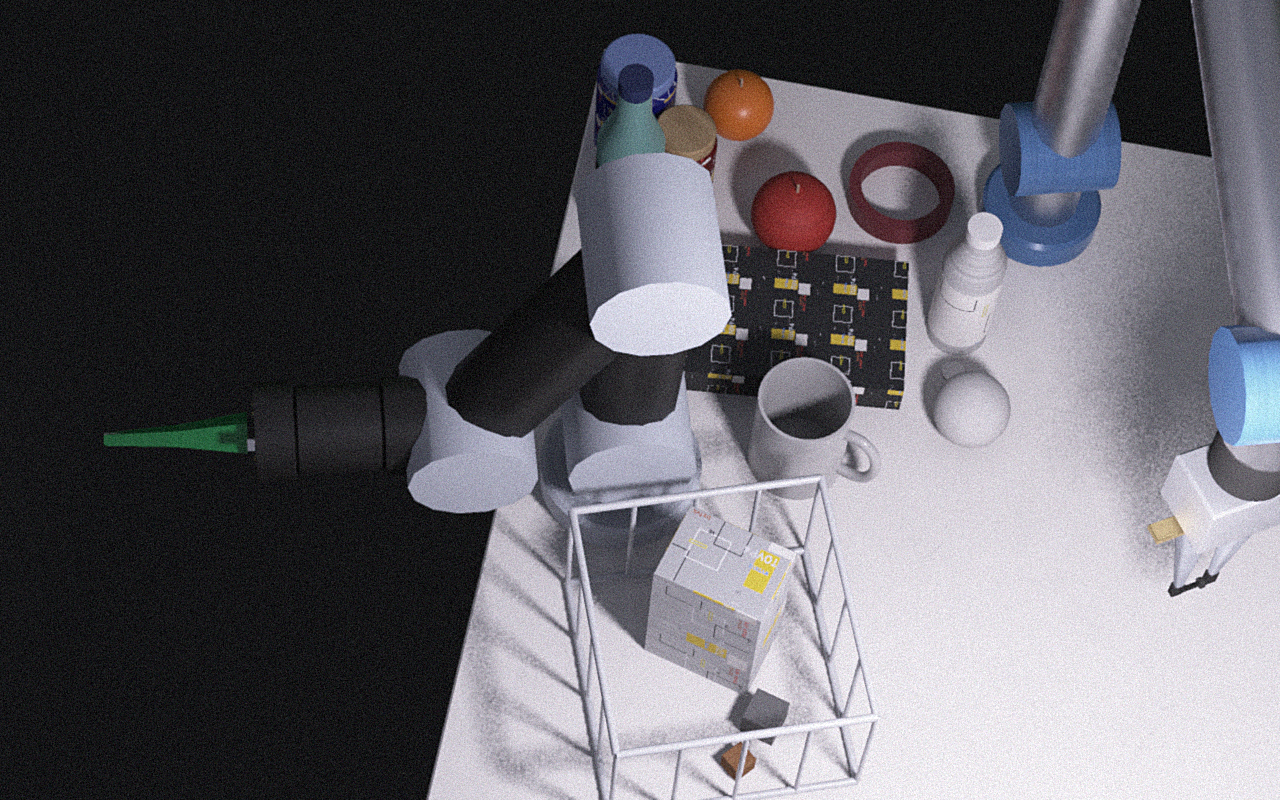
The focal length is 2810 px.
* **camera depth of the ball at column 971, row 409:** 2.43 m
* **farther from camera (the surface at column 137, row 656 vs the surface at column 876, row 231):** The surface at column 137, row 656
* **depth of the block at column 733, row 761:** 2.30 m
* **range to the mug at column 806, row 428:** 2.48 m
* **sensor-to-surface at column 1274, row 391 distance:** 1.91 m
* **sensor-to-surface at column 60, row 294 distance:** 3.40 m
